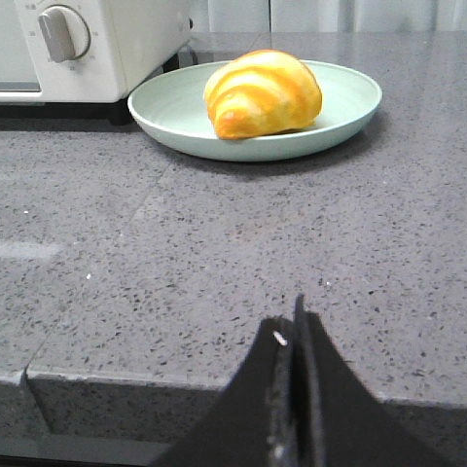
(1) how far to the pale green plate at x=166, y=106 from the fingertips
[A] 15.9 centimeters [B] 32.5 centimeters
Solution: B
